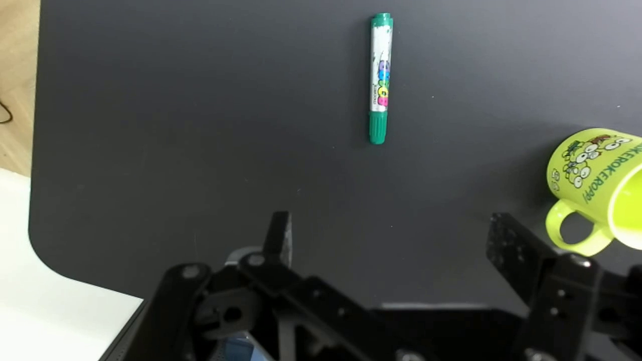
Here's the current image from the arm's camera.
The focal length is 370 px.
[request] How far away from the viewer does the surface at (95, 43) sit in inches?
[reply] 14.0
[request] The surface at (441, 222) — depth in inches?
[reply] 16.2
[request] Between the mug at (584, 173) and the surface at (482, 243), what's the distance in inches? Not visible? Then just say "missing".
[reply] 5.1
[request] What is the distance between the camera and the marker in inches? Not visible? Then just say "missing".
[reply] 13.3
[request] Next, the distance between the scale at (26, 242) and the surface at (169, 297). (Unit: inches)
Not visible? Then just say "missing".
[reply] missing
